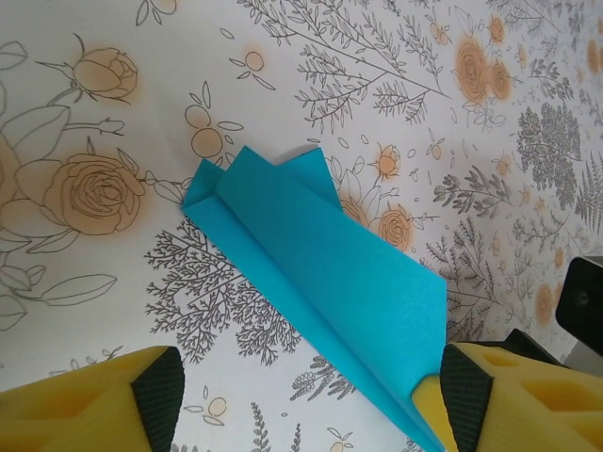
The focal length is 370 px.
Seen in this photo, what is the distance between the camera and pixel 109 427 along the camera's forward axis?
0.203 ft

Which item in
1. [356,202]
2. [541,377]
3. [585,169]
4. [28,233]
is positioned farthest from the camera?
[585,169]

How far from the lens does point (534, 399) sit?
6.3 centimetres

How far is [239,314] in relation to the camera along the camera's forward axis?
0.487ft

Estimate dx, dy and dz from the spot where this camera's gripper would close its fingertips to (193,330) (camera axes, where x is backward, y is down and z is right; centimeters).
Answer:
(-4.3, 0.4, -4.3)

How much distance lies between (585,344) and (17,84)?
262 mm

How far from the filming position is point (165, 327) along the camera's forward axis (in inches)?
5.14

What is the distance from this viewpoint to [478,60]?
0.265 m

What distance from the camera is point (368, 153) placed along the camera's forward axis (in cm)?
19.5

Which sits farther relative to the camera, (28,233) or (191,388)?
(191,388)

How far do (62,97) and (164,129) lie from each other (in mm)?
31

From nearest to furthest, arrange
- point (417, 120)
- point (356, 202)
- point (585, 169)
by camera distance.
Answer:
point (356, 202), point (417, 120), point (585, 169)

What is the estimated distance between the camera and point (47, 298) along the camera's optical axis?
110 mm

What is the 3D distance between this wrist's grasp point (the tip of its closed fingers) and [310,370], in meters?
0.083

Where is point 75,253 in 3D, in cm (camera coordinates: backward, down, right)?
(-11.4, 0.9, -7.2)

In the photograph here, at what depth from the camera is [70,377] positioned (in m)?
0.073

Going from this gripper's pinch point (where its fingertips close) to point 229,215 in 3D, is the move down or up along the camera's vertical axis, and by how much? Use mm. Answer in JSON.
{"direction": "up", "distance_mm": 39}

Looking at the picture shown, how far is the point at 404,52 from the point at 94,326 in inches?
8.18

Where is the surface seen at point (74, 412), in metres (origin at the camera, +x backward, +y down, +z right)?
(-0.071, 0.036, -0.045)

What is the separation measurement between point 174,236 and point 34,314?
0.155 feet

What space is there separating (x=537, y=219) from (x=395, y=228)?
19.7cm

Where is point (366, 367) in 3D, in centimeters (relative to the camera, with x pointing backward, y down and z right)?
(-17.4, 6.7, 3.0)

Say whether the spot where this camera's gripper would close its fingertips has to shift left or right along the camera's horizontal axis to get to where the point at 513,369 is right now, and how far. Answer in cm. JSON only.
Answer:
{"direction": "right", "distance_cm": 4.0}

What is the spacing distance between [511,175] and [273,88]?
0.227 meters

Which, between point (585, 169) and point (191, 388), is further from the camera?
point (585, 169)

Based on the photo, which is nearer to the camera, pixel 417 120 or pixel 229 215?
pixel 229 215

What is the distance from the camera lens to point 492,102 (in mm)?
277
